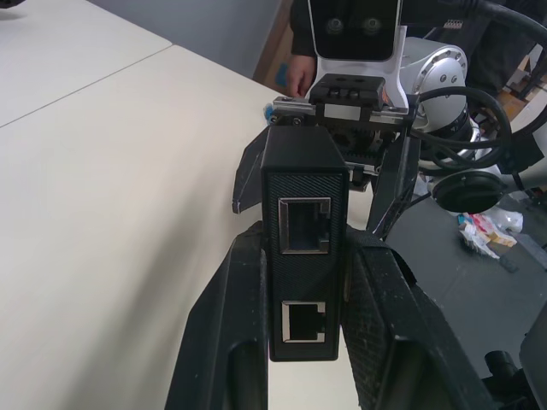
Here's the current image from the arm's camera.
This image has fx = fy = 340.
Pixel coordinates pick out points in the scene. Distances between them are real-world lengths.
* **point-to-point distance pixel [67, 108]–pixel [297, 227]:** 365 millimetres
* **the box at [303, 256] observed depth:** 82 millimetres
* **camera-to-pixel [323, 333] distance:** 88 millimetres
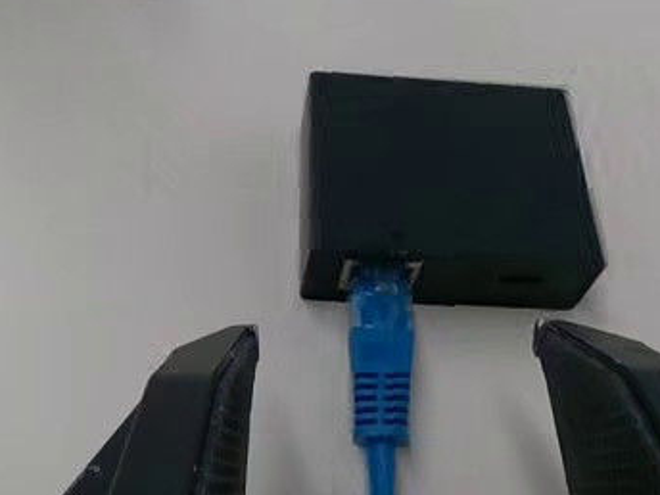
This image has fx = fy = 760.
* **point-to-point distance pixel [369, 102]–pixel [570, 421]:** 80 millimetres
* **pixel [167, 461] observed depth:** 67 millimetres
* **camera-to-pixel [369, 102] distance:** 150 millimetres
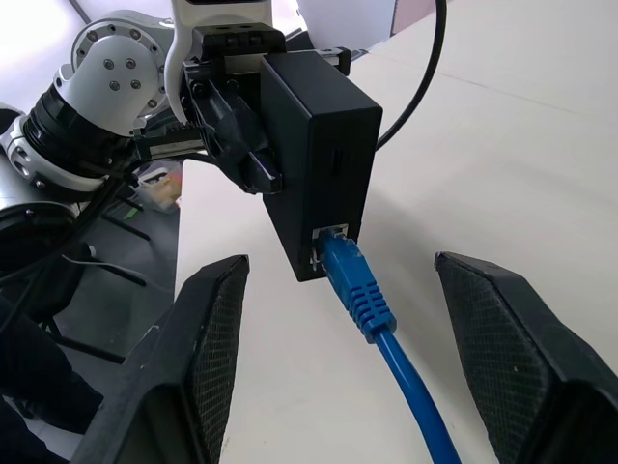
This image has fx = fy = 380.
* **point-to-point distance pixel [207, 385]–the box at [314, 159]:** 69 millimetres
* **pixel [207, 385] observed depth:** 63 millimetres
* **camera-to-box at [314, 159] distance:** 111 millimetres
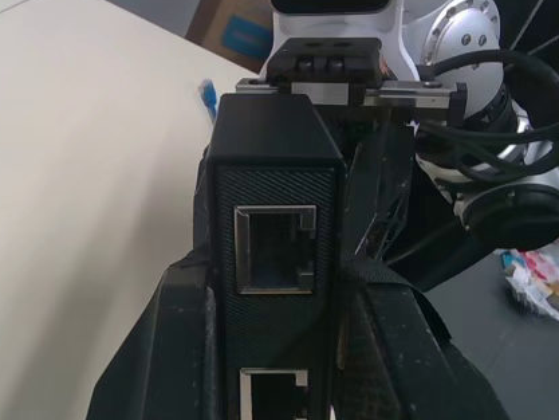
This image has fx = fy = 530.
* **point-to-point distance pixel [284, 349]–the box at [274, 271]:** 13 millimetres
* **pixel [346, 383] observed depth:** 81 millimetres
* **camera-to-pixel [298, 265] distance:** 82 millimetres
